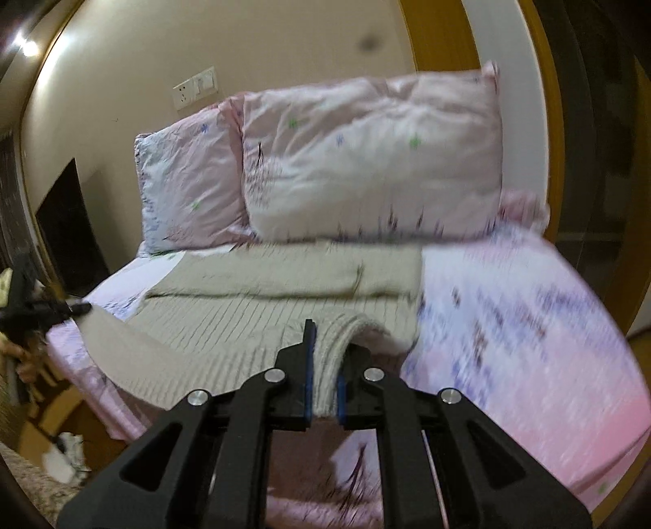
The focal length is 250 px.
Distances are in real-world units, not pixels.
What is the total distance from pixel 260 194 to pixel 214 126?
0.233 m

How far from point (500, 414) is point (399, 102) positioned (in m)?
0.502

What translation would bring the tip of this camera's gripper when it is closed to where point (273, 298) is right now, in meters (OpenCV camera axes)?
(-0.079, 0.013, 0.244)

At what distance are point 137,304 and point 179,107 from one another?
0.590 m

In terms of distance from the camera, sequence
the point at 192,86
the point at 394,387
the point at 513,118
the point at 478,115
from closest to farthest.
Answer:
the point at 394,387 → the point at 478,115 → the point at 513,118 → the point at 192,86

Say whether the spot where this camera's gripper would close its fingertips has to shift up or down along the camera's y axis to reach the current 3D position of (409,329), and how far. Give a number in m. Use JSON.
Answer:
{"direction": "down", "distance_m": 0.036}

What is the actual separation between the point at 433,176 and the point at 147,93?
93.5 centimetres

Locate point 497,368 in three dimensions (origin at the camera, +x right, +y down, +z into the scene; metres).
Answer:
(0.184, 0.108, 0.203)

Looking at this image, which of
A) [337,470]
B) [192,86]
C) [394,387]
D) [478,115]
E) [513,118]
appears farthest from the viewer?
[192,86]

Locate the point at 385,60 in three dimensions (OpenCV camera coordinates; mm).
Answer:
(139, -467, 411)

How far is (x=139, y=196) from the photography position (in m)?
0.754

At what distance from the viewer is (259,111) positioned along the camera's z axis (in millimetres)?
451

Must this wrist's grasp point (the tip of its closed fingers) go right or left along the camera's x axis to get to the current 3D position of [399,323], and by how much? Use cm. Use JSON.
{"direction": "right", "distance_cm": 8.8}

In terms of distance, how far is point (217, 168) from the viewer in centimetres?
54.1

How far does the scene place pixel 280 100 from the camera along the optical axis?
0.424m

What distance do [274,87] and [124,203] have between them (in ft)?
2.647

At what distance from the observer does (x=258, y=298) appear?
0.375 m

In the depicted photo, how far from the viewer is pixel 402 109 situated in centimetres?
38.2

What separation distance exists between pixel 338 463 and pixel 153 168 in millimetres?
791

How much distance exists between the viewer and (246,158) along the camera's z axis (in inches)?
20.28

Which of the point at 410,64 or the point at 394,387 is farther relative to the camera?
the point at 410,64

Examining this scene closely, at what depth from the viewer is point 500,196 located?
16.57 inches

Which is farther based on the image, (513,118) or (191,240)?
(191,240)

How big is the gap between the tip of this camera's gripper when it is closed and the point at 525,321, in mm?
290

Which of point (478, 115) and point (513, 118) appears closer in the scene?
point (478, 115)

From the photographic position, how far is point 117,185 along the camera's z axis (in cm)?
75.6

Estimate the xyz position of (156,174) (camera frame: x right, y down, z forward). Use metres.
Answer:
(-0.477, -0.261, 0.560)
